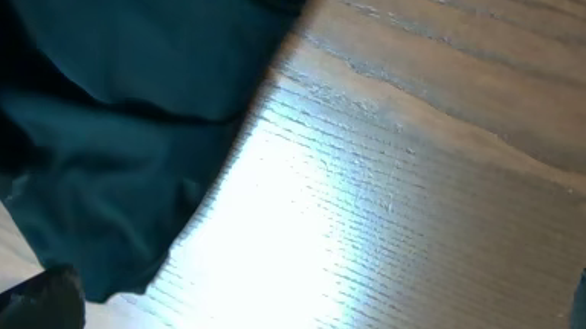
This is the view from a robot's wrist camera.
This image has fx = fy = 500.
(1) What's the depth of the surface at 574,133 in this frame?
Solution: 21.4 cm
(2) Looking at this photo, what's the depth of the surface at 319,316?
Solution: 28.5 cm
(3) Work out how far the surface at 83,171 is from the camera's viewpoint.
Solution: 28.3 cm
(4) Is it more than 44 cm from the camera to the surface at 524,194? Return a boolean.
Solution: False
